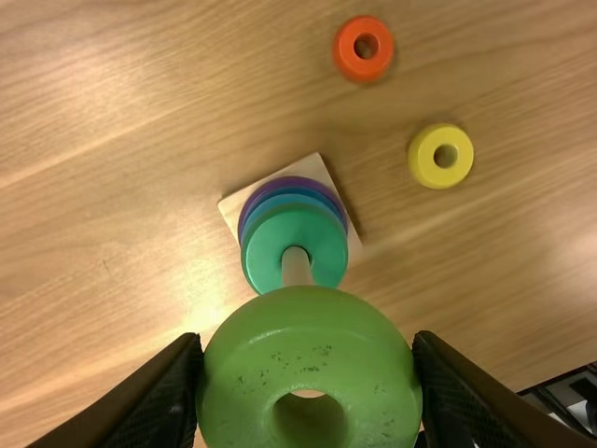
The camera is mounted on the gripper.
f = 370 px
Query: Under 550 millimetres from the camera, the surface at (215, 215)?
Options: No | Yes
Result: Yes
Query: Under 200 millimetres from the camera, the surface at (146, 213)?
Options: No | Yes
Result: No
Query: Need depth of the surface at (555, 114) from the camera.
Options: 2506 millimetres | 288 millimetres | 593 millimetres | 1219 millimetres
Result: 288 millimetres
